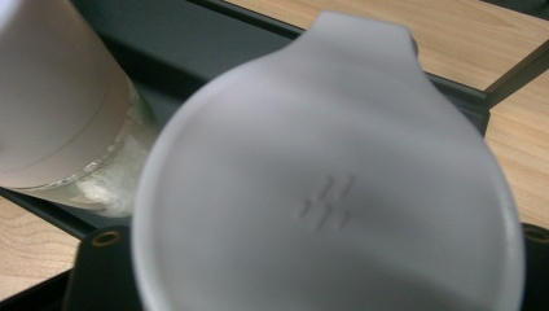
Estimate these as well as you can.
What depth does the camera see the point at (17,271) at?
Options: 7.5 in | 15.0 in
7.5 in

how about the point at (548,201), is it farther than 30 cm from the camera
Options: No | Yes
No

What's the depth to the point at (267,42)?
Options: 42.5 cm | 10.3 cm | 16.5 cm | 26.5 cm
26.5 cm

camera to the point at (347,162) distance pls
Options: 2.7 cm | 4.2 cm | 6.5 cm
6.5 cm

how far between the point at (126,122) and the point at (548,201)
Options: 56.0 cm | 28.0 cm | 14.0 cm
28.0 cm

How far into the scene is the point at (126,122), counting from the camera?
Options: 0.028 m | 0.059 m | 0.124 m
0.124 m

